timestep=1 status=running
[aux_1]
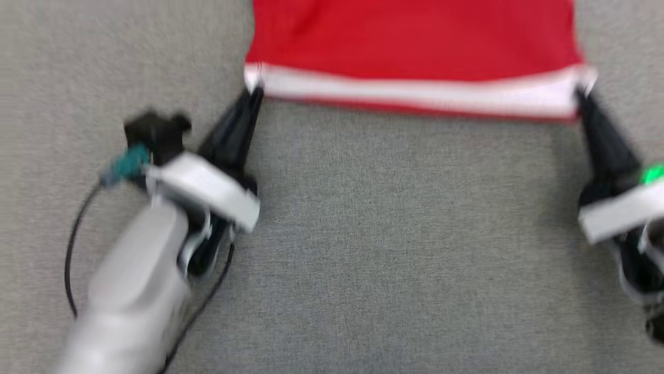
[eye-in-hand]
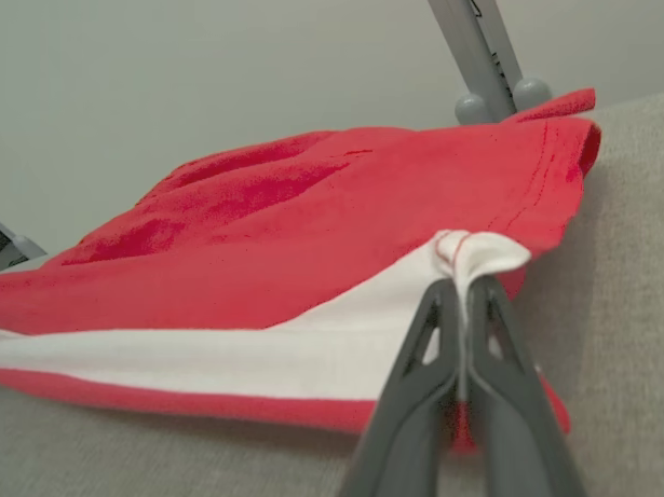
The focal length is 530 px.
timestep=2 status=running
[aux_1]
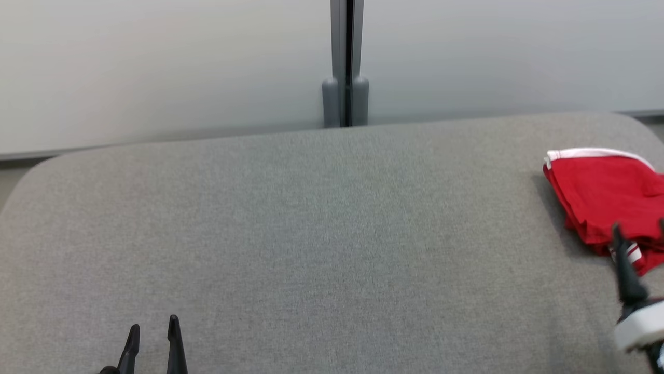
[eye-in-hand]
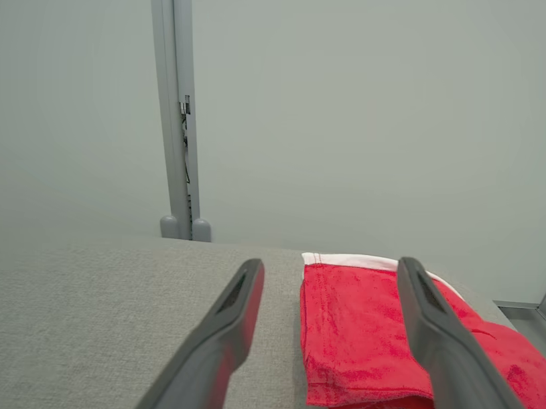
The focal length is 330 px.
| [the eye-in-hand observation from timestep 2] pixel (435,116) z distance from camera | 679 mm |
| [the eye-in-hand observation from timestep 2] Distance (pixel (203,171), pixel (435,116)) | 515 mm |
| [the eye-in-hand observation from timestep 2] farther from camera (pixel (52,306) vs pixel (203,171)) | Pixel (203,171) |
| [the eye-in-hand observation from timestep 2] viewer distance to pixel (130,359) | 266 mm |
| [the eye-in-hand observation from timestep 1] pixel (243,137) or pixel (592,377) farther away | Pixel (243,137) |
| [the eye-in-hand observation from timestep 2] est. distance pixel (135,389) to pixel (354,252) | 638 mm |
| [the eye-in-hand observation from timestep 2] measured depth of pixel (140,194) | 802 mm |
